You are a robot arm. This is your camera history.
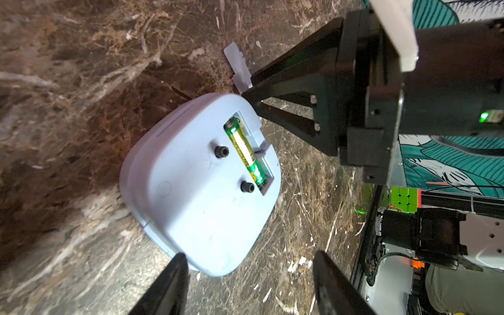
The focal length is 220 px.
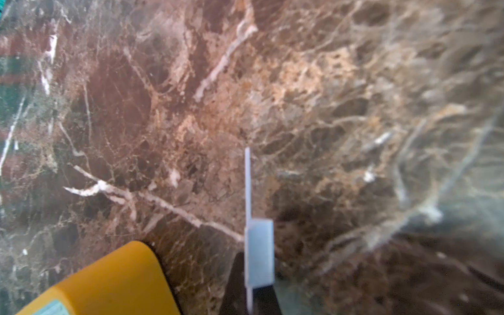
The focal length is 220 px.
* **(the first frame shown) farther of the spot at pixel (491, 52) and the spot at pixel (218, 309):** The spot at pixel (218, 309).
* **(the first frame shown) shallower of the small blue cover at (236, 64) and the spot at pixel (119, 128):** The spot at pixel (119, 128).
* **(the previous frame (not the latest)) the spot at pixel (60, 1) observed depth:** 101 mm.
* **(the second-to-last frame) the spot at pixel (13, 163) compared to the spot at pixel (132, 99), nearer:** The spot at pixel (13, 163).
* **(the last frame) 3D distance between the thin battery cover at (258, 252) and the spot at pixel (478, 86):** 81 mm.
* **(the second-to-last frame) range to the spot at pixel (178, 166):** 107 mm.
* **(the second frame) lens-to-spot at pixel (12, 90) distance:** 190 mm.
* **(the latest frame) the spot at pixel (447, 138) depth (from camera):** 67 mm.
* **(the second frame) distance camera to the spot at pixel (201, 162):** 108 mm.
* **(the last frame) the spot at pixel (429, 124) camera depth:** 69 mm.
